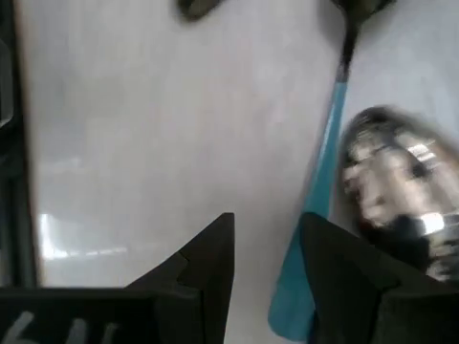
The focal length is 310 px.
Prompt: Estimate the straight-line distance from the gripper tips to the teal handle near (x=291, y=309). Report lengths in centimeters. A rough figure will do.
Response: 3 cm

